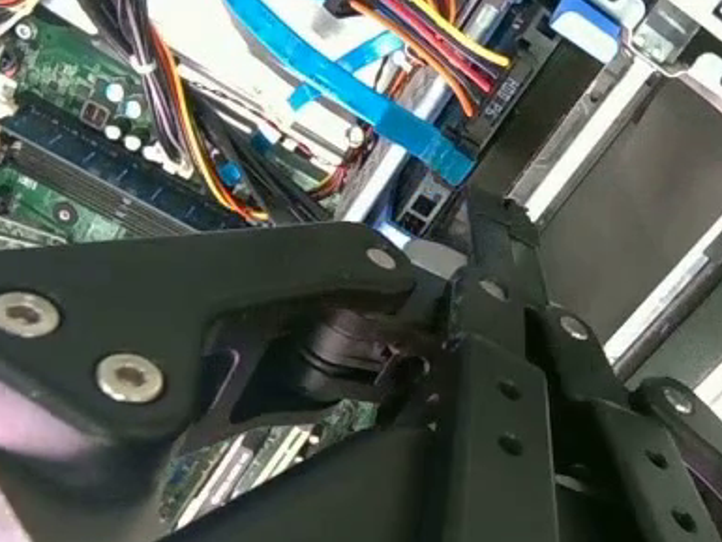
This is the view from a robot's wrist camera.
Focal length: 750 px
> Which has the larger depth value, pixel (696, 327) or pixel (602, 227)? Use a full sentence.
Checking pixel (696, 327) against pixel (602, 227), the farther from the camera turns out to be pixel (602, 227).
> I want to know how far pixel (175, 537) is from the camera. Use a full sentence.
Seen from the camera, pixel (175, 537) lies at a depth of 0.067 meters.
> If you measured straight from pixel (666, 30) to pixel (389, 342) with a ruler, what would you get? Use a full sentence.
The segment joining pixel (666, 30) and pixel (389, 342) has a length of 0.114 meters.
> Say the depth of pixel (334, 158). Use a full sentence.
Pixel (334, 158) is at a depth of 0.354 meters.
